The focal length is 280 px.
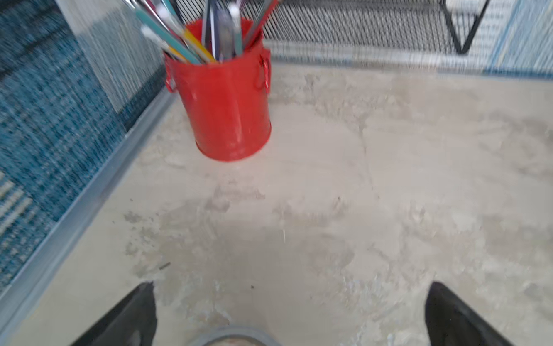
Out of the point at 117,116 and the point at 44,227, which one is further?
the point at 117,116

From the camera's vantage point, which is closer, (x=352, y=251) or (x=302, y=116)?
(x=352, y=251)

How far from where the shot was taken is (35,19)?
27.6cm

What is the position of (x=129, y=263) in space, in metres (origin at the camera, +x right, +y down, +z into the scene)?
(-0.123, 0.069, 0.254)

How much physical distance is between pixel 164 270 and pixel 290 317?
10.9cm

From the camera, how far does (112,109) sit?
39.3 cm

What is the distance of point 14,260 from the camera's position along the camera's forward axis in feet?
1.01

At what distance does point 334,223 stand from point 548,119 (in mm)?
298

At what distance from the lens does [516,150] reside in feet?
0.95

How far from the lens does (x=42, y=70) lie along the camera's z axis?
29.4 cm

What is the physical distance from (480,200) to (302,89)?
242 millimetres

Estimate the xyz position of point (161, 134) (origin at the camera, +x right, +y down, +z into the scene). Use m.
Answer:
(-0.141, -0.046, 0.348)

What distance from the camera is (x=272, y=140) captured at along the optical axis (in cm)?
32.8

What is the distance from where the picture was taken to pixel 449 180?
27.5 centimetres

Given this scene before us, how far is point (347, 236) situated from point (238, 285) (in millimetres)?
99

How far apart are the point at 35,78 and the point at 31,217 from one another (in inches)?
5.35

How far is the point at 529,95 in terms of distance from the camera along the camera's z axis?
0.34 m

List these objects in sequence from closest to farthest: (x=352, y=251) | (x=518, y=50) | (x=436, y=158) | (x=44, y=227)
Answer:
(x=352, y=251)
(x=436, y=158)
(x=44, y=227)
(x=518, y=50)

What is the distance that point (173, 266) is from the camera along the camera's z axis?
0.819 ft

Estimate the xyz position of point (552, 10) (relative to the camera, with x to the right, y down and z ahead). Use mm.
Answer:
(374, -205, 333)

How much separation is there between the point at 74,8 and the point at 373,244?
0.40 meters

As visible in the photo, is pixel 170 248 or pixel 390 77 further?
pixel 390 77

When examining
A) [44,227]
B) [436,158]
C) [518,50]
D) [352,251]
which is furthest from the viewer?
[518,50]
